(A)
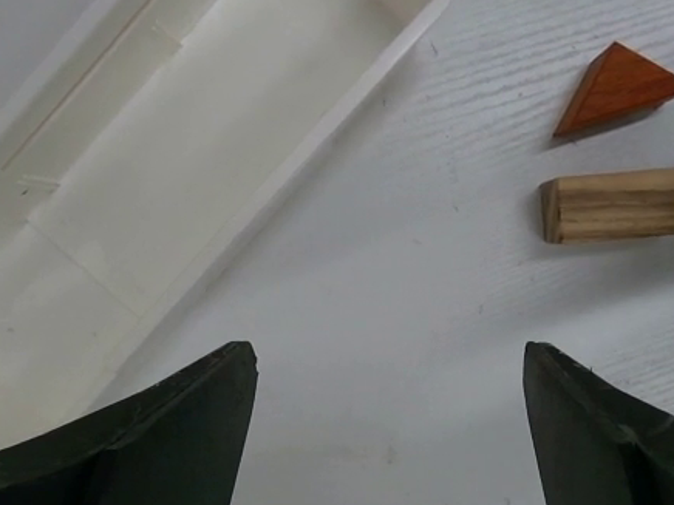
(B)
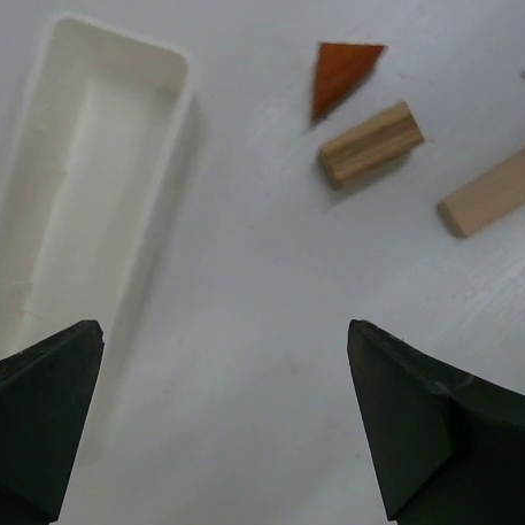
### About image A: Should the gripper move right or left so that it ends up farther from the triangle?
left

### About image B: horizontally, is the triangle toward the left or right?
right

